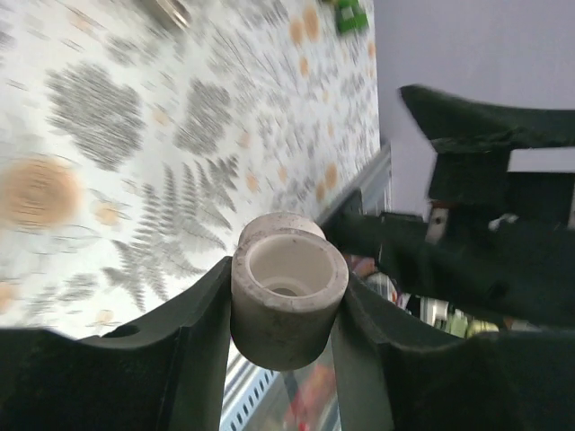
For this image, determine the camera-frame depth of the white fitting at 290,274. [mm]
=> Maybe 123 millimeters.
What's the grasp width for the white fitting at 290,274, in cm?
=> Maybe 3.3 centimeters.
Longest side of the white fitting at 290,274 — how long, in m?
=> 0.047 meters, roughly.
